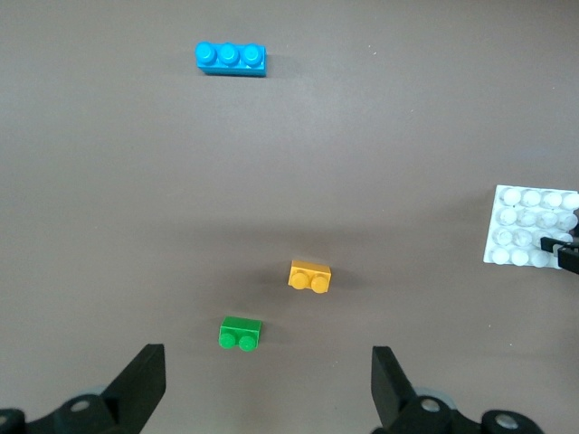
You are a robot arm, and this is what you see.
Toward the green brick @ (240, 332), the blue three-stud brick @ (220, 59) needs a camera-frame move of 16 mm to the right, 399 mm down and 76 mm forward.
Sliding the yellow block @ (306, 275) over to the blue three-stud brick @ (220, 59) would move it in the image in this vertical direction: up.
